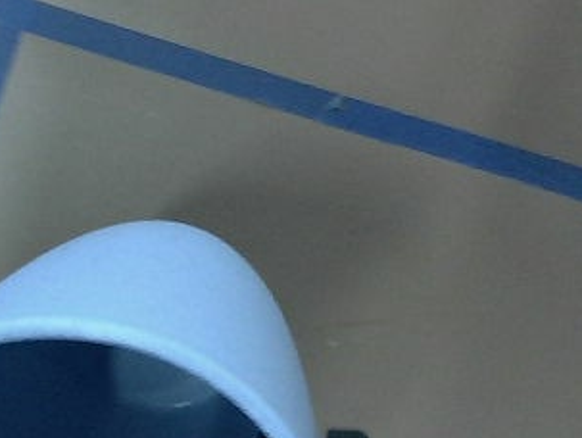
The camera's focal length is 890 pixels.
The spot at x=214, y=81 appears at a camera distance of 26.4 centimetres.
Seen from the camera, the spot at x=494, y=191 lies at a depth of 27.8 centimetres.
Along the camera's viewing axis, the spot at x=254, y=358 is 14.3 centimetres out.
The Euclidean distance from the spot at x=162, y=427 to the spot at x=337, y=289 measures 7.5 centimetres.
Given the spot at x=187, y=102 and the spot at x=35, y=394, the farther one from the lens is the spot at x=187, y=102.
